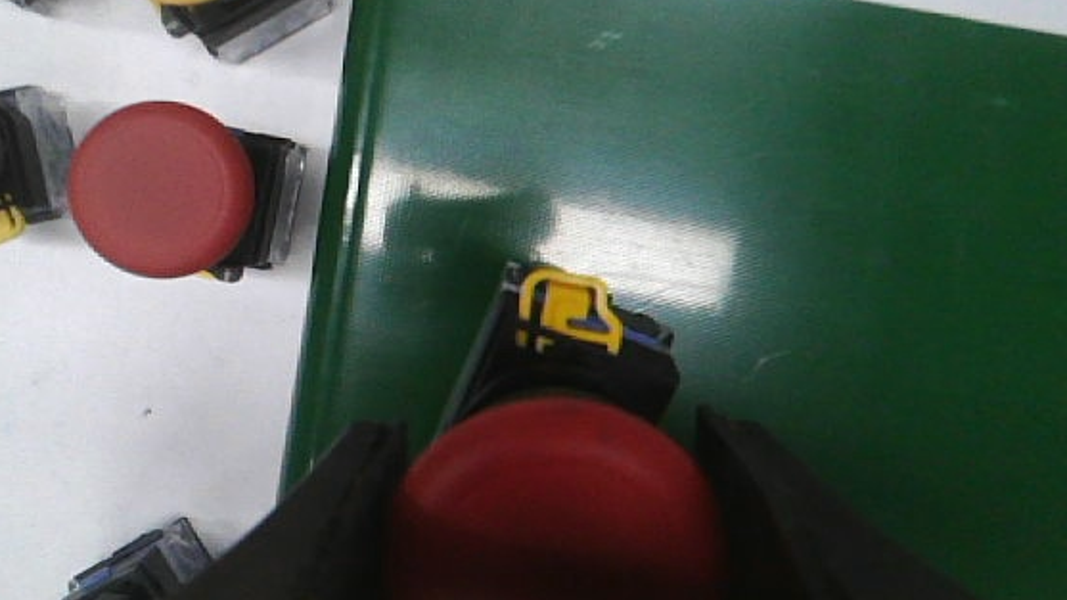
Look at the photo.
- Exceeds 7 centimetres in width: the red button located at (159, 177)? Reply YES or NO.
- NO
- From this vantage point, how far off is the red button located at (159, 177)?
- Approximately 20.0 centimetres
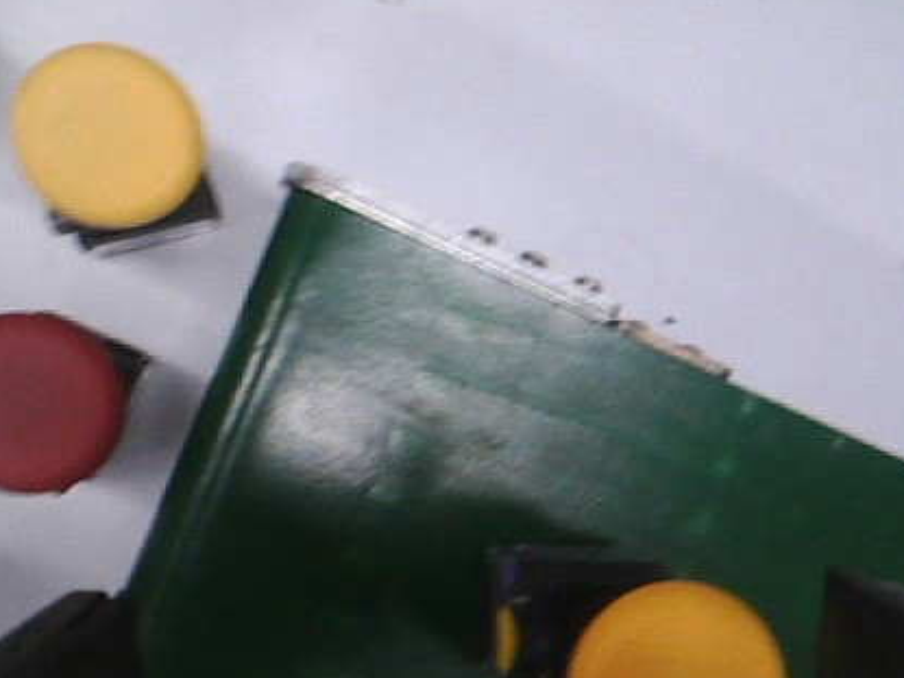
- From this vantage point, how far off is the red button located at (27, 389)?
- Approximately 21.9 centimetres
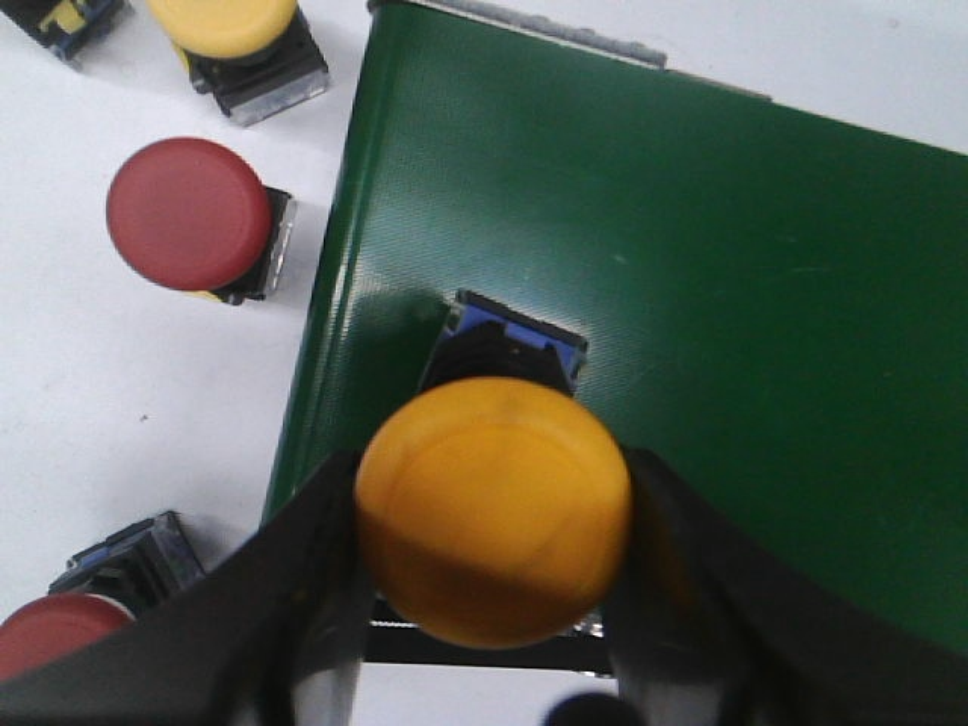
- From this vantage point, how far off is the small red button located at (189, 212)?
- Approximately 18.3 centimetres
